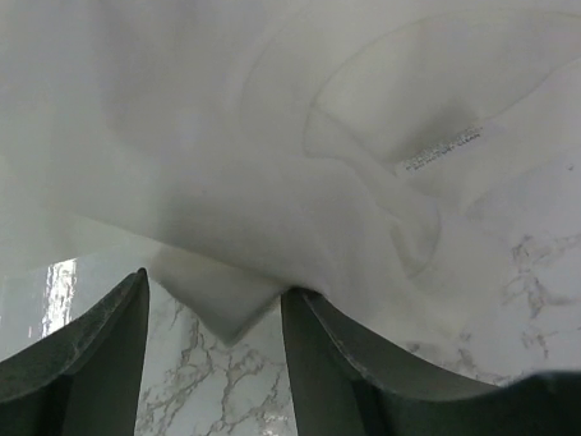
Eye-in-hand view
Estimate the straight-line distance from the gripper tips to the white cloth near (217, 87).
6.9 centimeters.
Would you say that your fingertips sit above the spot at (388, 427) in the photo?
Yes.
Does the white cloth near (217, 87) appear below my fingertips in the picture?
No.
